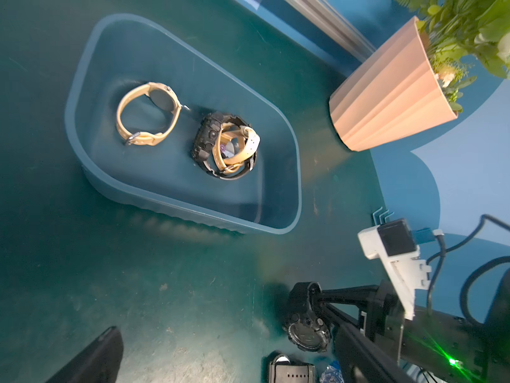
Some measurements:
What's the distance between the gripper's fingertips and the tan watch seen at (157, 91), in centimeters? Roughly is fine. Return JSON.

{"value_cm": 23}

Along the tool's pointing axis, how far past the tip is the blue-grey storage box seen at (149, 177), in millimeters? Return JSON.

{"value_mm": 152}

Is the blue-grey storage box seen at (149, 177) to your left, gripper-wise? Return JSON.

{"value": true}

